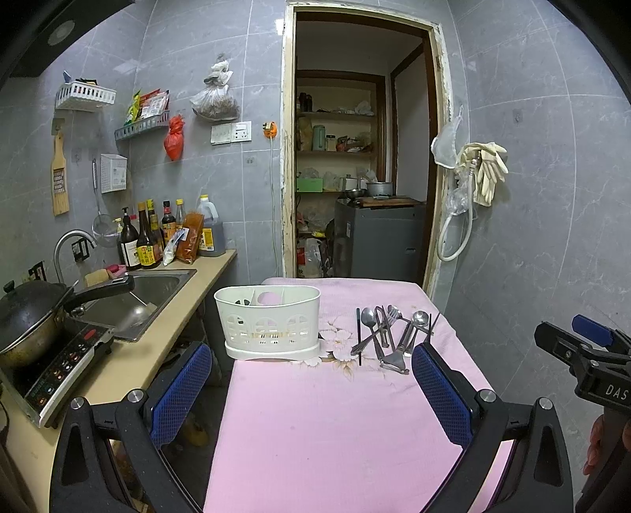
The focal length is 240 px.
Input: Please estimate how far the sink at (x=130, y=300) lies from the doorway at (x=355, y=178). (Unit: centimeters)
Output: 206.8 cm.
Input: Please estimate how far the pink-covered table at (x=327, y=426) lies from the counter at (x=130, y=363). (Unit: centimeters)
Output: 39.9 cm.
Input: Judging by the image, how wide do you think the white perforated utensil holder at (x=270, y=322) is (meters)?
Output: 0.125 m.
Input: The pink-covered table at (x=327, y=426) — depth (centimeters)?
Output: 30.6 cm.
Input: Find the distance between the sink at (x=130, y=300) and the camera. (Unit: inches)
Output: 28.0 in.
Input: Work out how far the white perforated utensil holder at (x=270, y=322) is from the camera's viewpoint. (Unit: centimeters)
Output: 39.5 cm.
